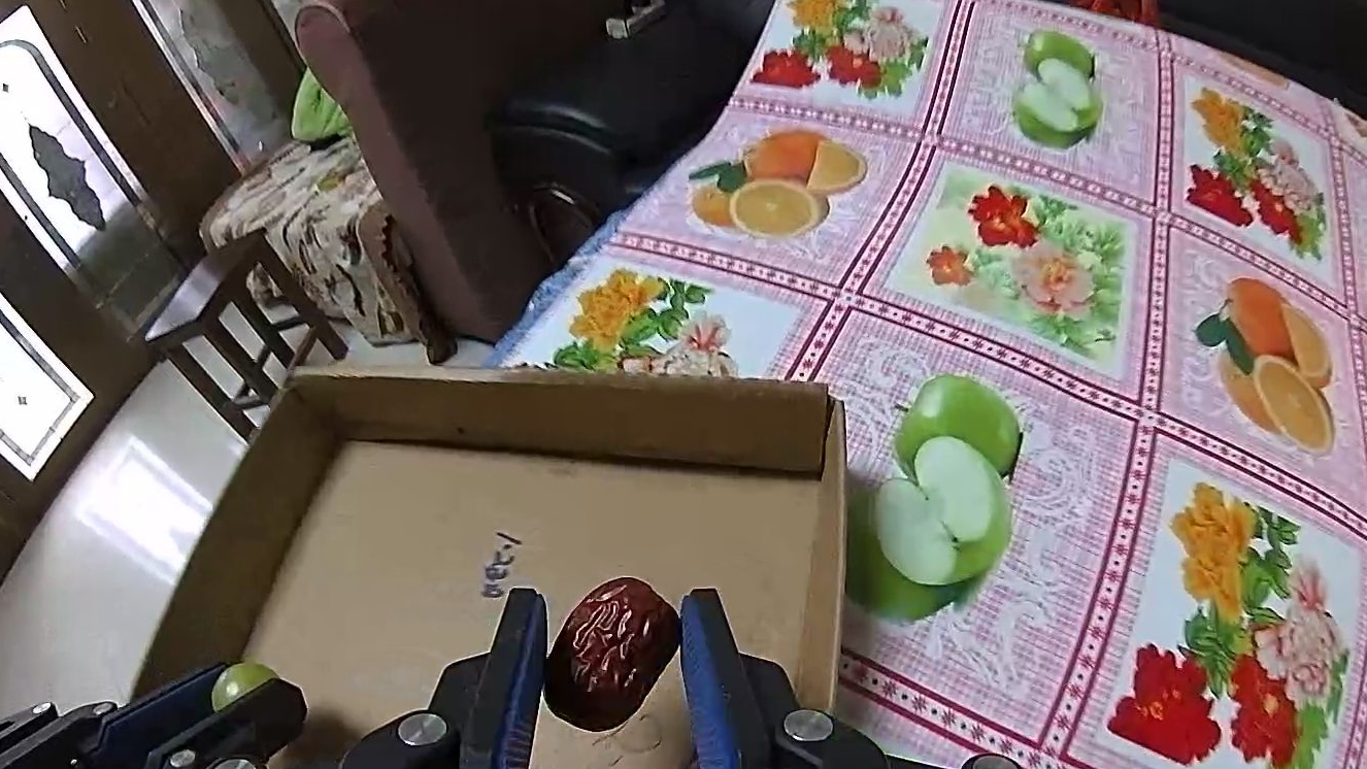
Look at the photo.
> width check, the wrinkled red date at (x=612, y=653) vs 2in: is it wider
no
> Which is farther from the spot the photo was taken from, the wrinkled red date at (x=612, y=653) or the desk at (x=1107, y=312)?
desk
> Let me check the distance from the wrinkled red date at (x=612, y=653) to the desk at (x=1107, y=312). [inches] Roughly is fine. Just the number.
9
